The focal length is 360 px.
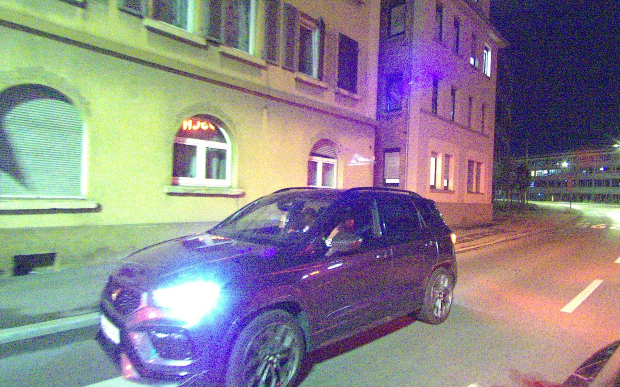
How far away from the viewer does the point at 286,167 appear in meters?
9.60

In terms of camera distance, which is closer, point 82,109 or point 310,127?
point 82,109

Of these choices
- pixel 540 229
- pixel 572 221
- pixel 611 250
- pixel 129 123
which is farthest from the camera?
pixel 572 221

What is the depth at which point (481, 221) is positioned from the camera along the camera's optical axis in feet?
62.2

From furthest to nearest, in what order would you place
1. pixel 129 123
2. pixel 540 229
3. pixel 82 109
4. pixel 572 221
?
pixel 572 221 > pixel 540 229 > pixel 129 123 > pixel 82 109

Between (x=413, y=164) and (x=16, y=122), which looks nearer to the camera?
(x=16, y=122)

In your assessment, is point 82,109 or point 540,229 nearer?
point 82,109

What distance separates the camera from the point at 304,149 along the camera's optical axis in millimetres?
10076

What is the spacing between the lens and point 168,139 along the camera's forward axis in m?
7.24

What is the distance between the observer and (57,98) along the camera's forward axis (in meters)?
6.00

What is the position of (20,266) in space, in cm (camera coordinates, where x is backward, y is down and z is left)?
(-574, 117, 478)

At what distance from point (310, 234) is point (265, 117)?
509cm

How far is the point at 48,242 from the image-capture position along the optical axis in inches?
225

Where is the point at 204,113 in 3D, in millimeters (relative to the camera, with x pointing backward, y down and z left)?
(-7922, -1705, 2349)

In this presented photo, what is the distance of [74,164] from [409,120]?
12160mm

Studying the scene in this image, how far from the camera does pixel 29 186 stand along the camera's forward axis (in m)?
5.76

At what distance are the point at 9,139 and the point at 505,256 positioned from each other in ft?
35.6

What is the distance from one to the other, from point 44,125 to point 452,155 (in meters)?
16.1

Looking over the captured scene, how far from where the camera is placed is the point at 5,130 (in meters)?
5.51

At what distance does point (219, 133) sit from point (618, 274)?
8.99 m

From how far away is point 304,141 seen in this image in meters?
10.1

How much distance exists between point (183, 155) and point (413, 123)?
393 inches

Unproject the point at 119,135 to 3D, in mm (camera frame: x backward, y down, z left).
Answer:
(-6553, -1032, 3558)
